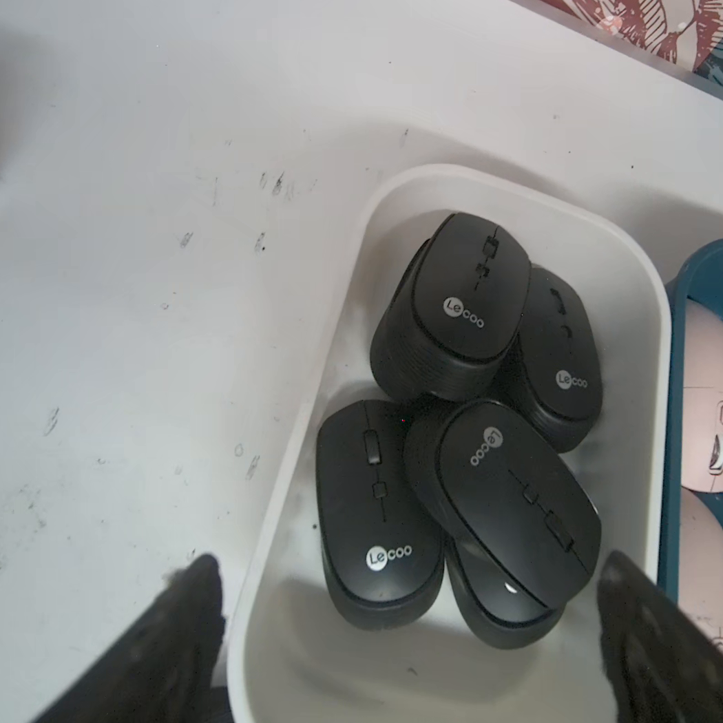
- wrist-cam TCP alignment to the white bin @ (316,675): left 42 mm / down 147 mm
- the black mice @ (444,333) forward distance from tips along the approach axis: 119 mm
- forward reach from the gripper tips to the black mouse @ (380,534): 83 mm
- end effector approach offset of the white bin: 57 mm
